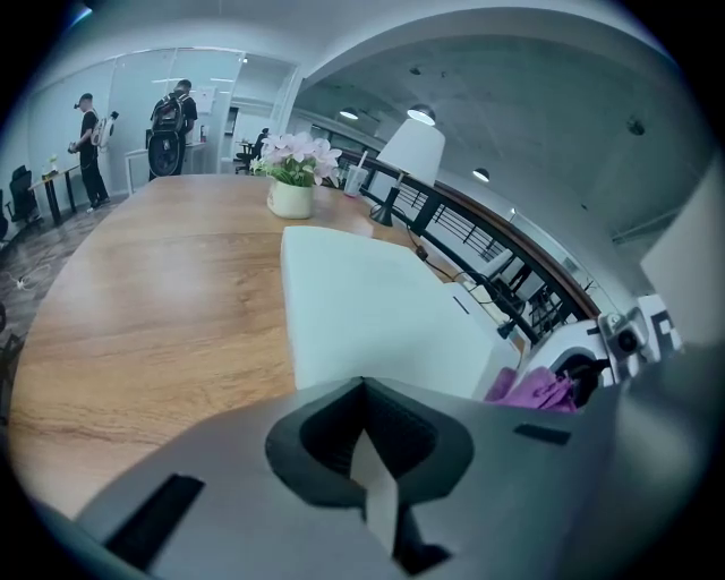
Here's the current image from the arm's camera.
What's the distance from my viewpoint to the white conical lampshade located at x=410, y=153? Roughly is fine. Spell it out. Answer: seventeen inches
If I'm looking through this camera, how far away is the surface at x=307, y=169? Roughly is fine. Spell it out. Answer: twelve inches
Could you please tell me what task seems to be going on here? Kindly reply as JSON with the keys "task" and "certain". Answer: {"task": "handling a cloth near a white object on a table, possibly to wipe something", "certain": false}
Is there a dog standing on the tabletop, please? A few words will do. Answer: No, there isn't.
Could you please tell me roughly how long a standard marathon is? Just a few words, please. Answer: About 42.2 kilometres.
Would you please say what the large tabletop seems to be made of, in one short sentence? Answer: It seems to be made of wood, or a wood-look laminate.
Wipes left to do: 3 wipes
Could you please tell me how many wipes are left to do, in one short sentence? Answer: There are 3 wipes left to do.
